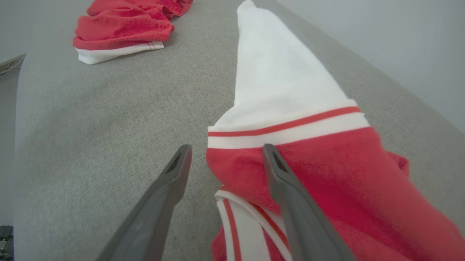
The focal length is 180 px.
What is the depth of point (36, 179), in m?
0.15
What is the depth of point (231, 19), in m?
0.28
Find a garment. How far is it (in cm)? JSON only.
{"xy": [126, 26], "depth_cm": 21.2}
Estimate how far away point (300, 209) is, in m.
0.07
